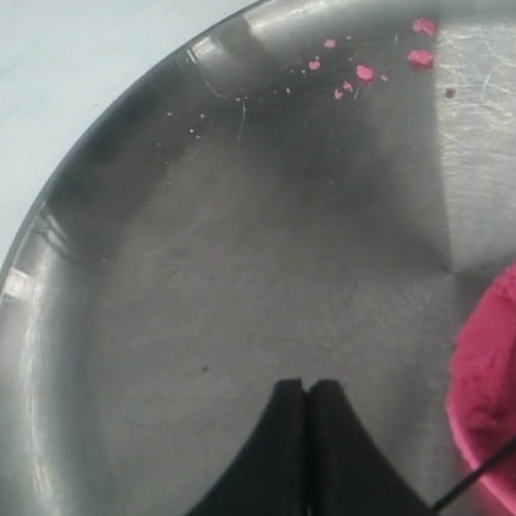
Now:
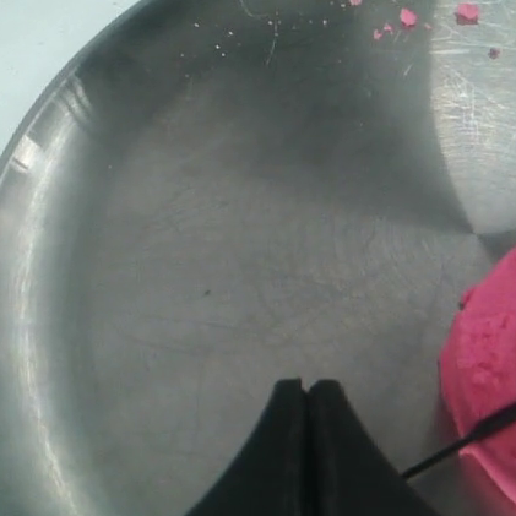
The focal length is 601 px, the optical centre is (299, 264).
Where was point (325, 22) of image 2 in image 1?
[288, 90]
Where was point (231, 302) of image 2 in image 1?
[227, 374]
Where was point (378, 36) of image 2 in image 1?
[339, 95]
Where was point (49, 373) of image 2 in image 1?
[63, 469]
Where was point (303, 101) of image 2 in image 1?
[275, 168]
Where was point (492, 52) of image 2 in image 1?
[448, 92]
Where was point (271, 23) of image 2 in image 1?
[239, 100]
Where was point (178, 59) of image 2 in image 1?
[155, 148]
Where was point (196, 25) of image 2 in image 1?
[169, 113]
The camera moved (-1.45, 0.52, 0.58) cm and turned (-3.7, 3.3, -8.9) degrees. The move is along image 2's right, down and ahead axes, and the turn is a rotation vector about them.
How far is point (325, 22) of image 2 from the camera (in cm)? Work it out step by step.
Match in image 1: (288, 90)
Lens distortion: small
Corrected for the turn = (288, 90) rotated by (3.7, -3.3, 8.9) degrees = (284, 45)
Parallax in x = 284 − 325 = -41 px
Pixels from centre = 284 − 299 = -15 px
Depth = (focal length × move right − pixels from centre × move ahead) / parallax = (601 × (-1.45) − (-15) × 0.58) / (-41) = (-871.45 − (-8.7)) / (-41) = -862.75 / (-41) = 21.0 cm
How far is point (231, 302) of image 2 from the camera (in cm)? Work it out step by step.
Match in image 1: (227, 374)
Lens distortion: small
Corrected for the turn = (227, 374) rotated by (3.7, -3.3, 8.9) degrees = (179, 320)
Parallax in x = 179 − 231 = -52 px
Pixels from centre = 179 − 299 = -120 px
Depth = (focal length × move right − pixels from centre × move ahead) / parallax = (601 × (-1.45) − (-120) × 0.58) / (-52) = (-871.45 − (-69.6)) / (-52) = -801.85 / (-52) = 15.4 cm
